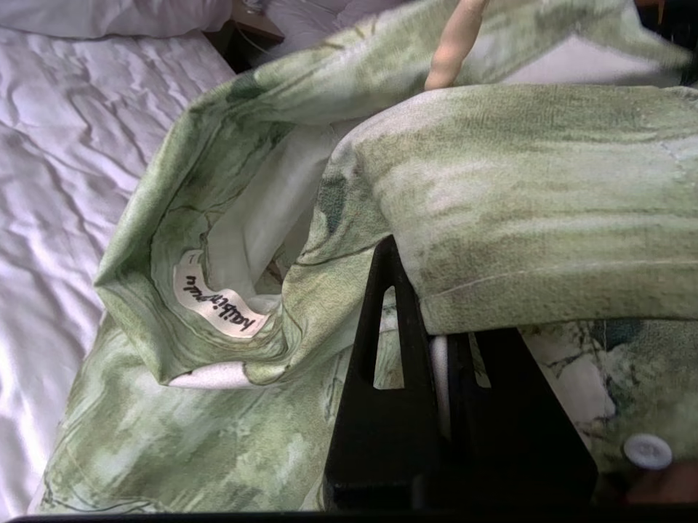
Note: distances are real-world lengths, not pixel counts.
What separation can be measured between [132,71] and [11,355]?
579 mm

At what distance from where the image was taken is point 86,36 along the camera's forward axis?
0.804 meters

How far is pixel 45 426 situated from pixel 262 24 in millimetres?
1627

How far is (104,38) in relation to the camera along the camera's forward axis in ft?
2.758

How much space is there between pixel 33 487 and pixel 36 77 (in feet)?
1.874

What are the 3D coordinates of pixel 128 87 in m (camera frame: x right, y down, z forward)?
(-0.351, -0.278, 0.773)

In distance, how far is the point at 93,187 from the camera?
579mm

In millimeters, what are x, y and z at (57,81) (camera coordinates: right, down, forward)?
(-412, -255, 691)

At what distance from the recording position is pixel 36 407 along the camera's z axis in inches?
14.93

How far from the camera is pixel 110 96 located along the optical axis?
0.731 metres

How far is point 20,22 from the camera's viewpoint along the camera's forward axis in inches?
28.80

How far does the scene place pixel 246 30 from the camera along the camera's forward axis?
1.631 meters

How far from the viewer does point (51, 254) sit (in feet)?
1.596

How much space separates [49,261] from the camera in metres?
0.480

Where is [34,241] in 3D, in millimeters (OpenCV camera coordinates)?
(-314, -20, 487)

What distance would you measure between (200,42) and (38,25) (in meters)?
0.354

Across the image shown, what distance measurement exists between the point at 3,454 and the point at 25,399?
44mm
